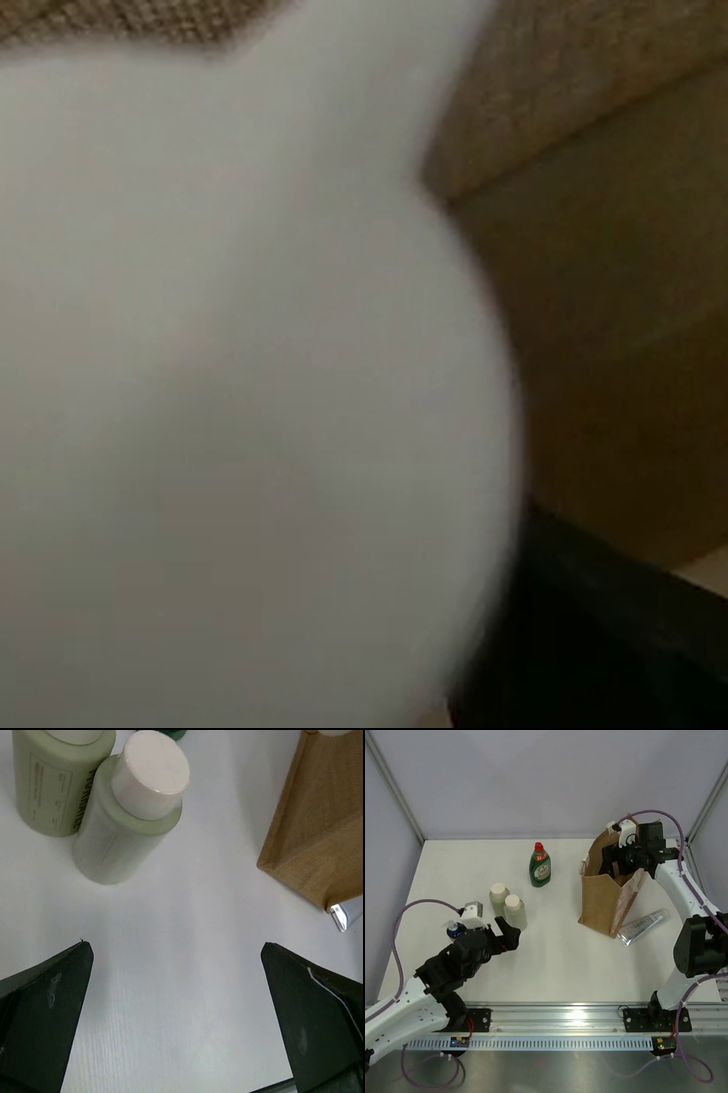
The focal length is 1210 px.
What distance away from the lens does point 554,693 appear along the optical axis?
4.31 inches

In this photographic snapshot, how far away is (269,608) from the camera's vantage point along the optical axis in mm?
107

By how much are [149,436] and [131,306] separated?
0.012m

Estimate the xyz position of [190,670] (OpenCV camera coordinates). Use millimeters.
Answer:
(-15, 26, 104)

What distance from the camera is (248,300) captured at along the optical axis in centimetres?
11.0

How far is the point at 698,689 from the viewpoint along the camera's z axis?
8.5 cm

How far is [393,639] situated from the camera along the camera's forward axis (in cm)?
11.2

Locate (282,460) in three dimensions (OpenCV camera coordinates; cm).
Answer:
(-0.7, 0.9, 10.9)

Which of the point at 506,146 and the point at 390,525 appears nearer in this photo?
the point at 390,525

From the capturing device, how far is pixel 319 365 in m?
0.112

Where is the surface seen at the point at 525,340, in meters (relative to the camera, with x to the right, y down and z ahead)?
(0.040, -0.006, 0.319)

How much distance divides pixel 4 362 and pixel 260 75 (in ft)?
0.133

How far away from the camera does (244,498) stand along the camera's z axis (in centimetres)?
10.7

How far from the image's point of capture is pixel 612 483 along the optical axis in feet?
1.053

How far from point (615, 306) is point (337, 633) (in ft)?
0.731

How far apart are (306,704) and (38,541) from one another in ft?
0.091

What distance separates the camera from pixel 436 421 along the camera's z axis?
0.117 metres

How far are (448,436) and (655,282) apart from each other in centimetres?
21.3

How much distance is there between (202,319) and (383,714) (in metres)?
0.039
